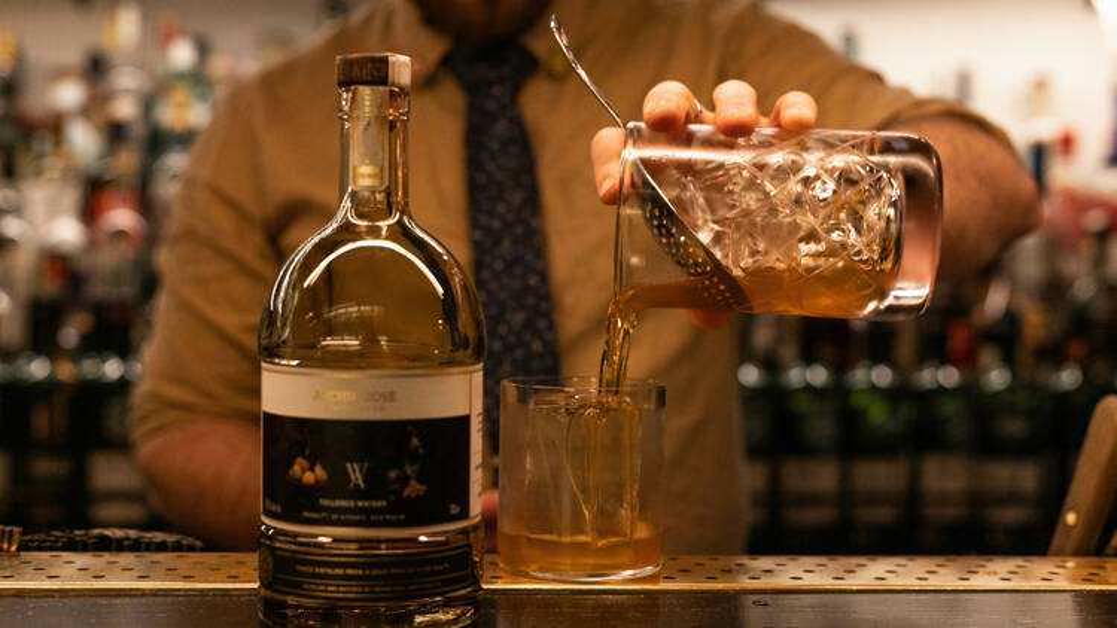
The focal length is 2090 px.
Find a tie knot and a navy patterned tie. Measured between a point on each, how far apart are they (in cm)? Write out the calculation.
Tie knot: at (492, 69), depth: about 124.9 cm
Navy patterned tie: at (505, 220), depth: about 122.1 cm
Offset in the image plane: about 9.2 cm
Depth offset = 124.9 - 122.1 = 2.8 cm
Distance = sqrt(offset in the image plane^2 + depth offset^2) = sqrt(9.2^2 + 2.8^2) = 9.6 cm
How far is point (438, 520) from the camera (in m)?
0.762
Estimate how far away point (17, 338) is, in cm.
179.7
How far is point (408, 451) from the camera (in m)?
0.756
